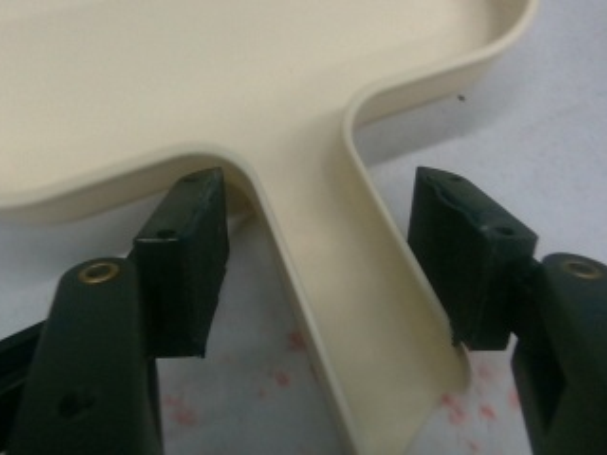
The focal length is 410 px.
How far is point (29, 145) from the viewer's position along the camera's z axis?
0.379 feet

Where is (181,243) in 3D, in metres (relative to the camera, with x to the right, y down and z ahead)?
(-0.021, 0.003, 0.070)

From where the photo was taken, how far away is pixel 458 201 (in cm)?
8.2

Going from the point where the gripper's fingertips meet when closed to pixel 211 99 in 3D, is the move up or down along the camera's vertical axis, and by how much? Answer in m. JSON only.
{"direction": "up", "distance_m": 0.034}

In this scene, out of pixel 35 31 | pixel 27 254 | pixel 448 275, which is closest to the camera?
pixel 448 275

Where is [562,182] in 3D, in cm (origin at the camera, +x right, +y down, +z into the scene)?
(7.7, -1.3, 12.2)

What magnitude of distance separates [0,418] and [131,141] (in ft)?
0.257

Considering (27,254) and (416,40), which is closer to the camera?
(27,254)

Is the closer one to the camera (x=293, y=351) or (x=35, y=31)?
(x=293, y=351)

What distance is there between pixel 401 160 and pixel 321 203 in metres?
0.027

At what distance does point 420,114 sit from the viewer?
12.6cm

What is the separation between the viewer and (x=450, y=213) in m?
0.082

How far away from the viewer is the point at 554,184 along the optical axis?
0.122 m

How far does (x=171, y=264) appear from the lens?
0.231 feet

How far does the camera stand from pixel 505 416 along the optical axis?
0.326 feet

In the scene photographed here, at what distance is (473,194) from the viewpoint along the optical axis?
0.281 feet

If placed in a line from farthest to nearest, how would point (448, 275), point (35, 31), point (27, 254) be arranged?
point (35, 31) > point (27, 254) > point (448, 275)

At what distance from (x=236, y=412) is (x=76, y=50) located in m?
0.117

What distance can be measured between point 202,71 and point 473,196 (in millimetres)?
89

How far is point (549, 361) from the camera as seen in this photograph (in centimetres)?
6.6

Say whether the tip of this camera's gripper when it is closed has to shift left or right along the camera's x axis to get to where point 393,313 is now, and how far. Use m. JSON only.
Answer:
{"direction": "right", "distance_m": 0.019}

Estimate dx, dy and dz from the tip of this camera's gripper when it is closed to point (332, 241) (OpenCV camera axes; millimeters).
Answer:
(5, 8, 3)

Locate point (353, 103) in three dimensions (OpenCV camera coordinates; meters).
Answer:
(0.014, -0.034, 0.113)

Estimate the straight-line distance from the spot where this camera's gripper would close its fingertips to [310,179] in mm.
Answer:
13

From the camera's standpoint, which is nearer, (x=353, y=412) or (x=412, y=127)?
(x=353, y=412)

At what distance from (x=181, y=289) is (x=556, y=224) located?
0.105 m

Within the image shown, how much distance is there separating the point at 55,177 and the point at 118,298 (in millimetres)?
68
